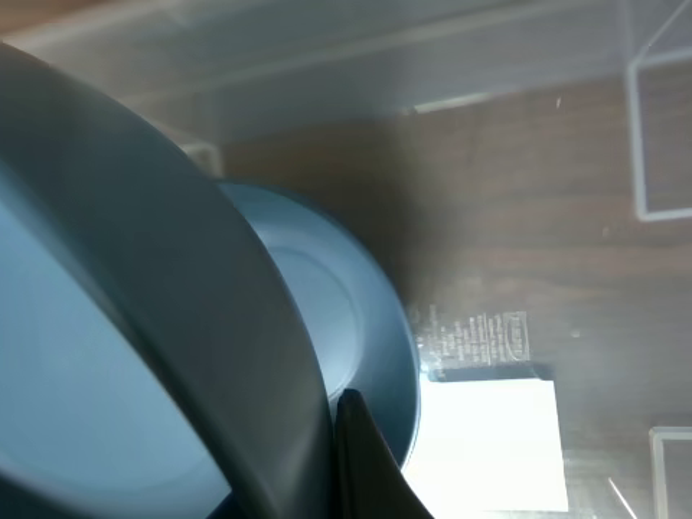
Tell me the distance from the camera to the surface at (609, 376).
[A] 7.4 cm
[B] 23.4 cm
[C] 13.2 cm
[B]

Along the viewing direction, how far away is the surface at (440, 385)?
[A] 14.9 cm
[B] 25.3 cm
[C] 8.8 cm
[B]

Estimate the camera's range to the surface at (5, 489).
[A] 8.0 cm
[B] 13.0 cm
[B]

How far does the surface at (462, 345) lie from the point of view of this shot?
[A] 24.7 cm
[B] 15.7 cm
[A]

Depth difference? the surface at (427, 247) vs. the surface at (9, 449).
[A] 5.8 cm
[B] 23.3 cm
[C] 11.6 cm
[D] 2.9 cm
[C]

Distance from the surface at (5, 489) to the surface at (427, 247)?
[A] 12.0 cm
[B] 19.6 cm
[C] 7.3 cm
[B]

